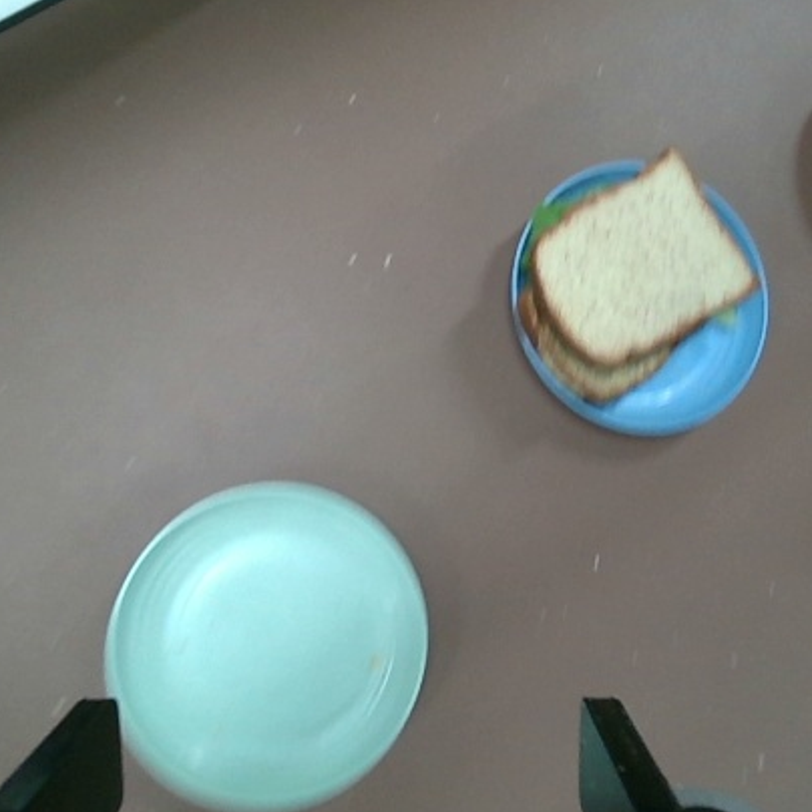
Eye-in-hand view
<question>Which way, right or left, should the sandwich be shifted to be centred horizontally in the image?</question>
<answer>left</answer>
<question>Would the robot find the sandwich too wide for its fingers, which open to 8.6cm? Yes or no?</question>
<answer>yes</answer>
